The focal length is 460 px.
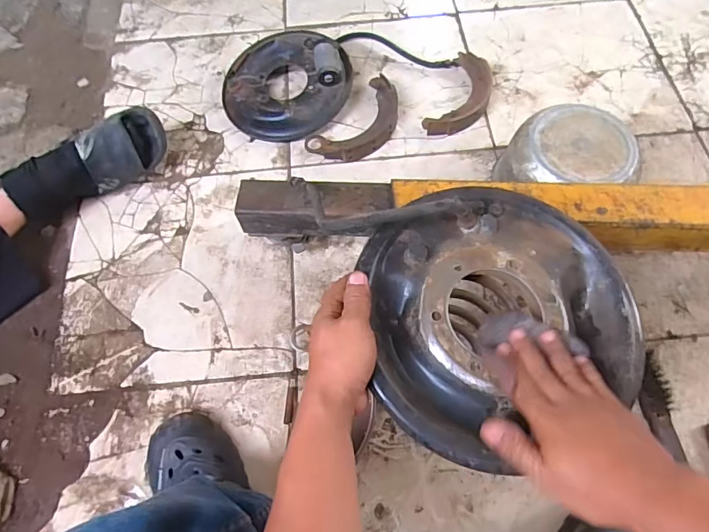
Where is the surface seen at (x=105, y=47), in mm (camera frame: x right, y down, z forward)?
(-555, -488, 1028)

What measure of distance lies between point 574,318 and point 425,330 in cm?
16.1

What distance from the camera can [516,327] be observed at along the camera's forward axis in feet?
1.41

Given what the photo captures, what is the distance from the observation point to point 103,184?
32.66 inches

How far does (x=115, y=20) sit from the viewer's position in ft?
3.49

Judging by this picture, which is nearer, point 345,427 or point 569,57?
point 345,427

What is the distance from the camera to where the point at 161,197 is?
34.51 inches

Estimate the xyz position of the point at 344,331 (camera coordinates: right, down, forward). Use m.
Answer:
(-0.008, 0.054, 0.380)

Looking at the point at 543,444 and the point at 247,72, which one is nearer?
the point at 543,444

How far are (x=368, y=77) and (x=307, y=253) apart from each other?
1.407 ft

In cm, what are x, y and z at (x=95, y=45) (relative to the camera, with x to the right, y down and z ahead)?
(-58.0, -49.3, 103.2)

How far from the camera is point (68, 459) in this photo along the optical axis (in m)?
0.69

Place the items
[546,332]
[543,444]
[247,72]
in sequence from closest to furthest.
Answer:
[543,444]
[546,332]
[247,72]

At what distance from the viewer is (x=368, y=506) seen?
2.098 ft

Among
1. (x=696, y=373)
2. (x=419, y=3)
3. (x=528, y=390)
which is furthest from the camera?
(x=419, y=3)

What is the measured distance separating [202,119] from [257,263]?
1.176 feet

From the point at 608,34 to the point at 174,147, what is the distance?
95.3 centimetres

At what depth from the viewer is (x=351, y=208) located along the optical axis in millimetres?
660

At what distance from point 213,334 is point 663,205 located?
69.9 cm

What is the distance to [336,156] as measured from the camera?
87.2 cm

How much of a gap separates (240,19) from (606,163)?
0.84 m

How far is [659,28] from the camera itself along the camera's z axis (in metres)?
1.00

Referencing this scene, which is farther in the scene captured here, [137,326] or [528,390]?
[137,326]
